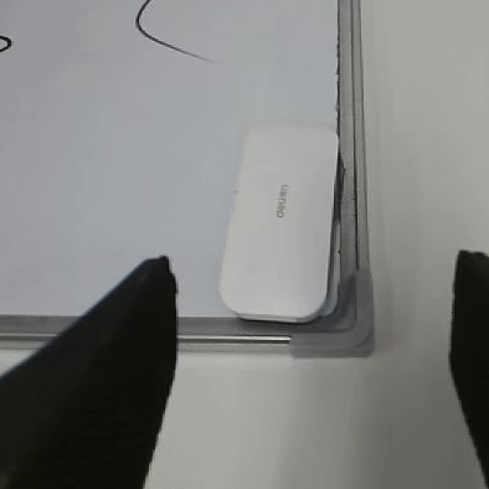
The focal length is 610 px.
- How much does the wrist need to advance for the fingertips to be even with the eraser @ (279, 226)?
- I'd say 20cm.
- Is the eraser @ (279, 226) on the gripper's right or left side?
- For the eraser @ (279, 226), it's left.
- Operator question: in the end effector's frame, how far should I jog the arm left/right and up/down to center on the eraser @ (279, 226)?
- Move the gripper 1cm to the left and 10cm down.
